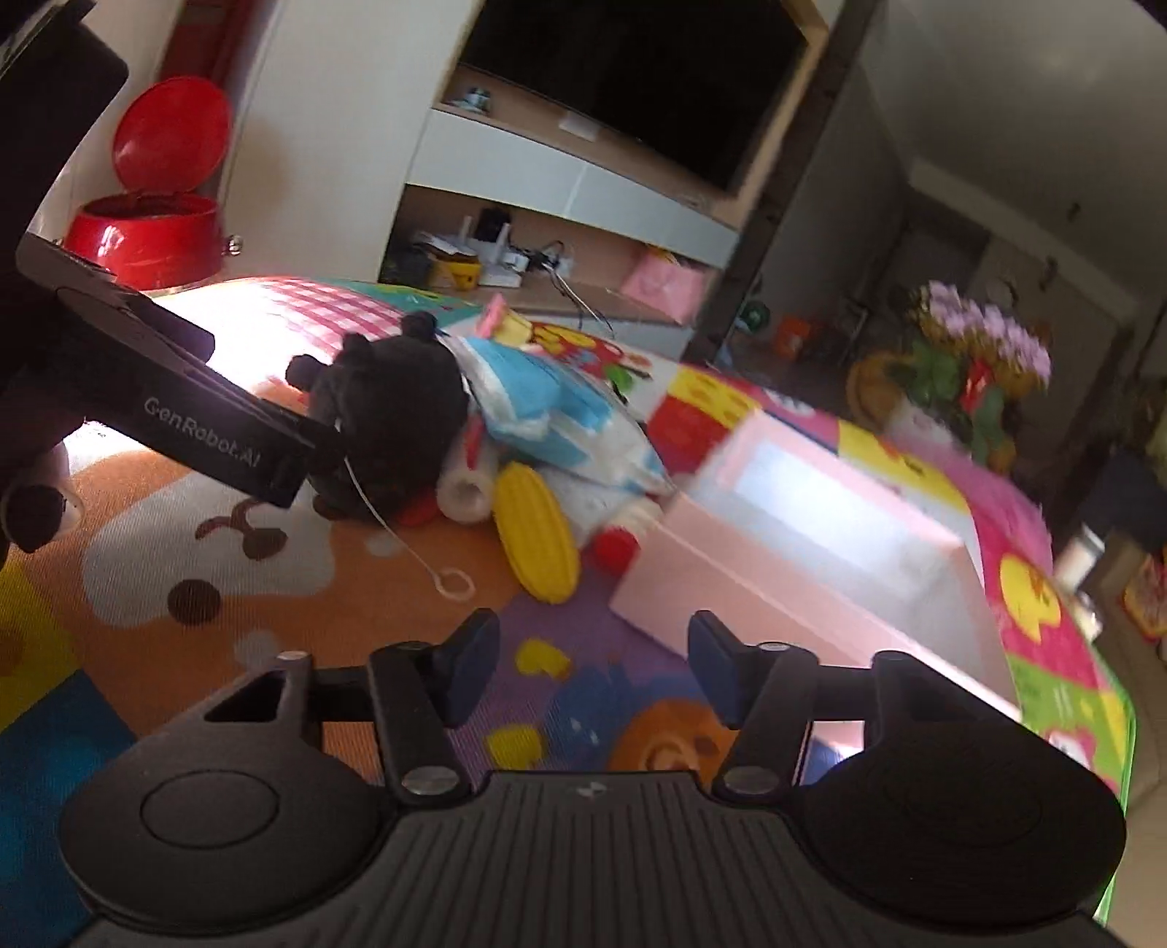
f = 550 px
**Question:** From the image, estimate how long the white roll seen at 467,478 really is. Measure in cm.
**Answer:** ~5.1 centimeters.

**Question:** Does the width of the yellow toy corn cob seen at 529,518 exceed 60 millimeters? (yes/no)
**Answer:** No.

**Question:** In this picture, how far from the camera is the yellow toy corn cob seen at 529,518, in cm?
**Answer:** ~23.3 centimeters.

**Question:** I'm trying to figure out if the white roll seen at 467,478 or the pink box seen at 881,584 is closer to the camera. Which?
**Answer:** The white roll.

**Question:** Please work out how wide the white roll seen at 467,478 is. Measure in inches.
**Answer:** ~1.0 inches.

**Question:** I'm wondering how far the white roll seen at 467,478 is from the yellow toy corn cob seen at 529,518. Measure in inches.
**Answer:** ~1.4 inches.

